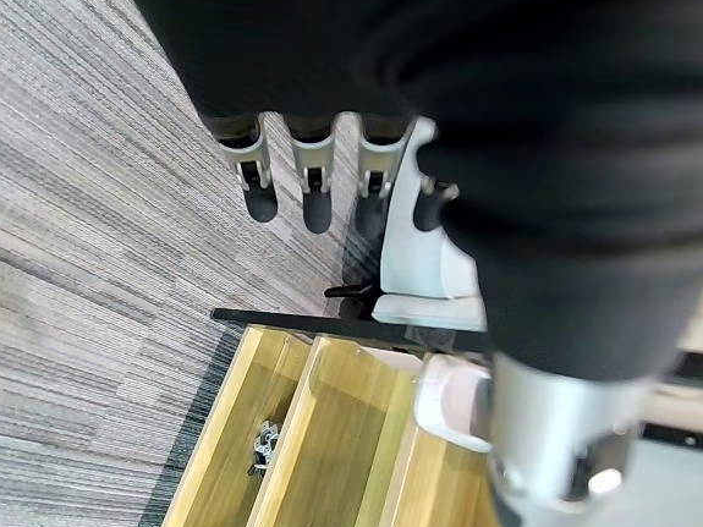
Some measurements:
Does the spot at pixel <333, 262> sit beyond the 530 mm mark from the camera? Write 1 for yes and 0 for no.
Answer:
1
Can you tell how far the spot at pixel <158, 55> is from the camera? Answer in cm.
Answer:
Approx. 66.5 cm
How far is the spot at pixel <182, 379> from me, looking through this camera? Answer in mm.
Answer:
Approx. 675 mm
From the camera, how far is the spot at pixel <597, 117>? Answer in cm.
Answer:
Approx. 3.9 cm
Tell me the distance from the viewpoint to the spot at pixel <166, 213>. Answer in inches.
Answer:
Approx. 26.3 in
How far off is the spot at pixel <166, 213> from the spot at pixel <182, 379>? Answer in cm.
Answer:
Approx. 29.1 cm
